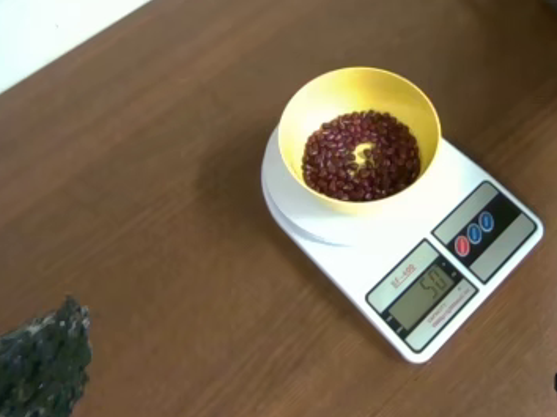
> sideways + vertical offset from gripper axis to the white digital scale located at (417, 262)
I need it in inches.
2.5 inches to the right / 6.6 inches down
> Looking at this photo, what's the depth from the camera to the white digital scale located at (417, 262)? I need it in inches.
15.4 inches
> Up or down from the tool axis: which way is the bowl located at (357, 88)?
down
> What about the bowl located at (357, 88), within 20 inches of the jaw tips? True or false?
true
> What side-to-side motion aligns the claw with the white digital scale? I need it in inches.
2.5 inches to the right
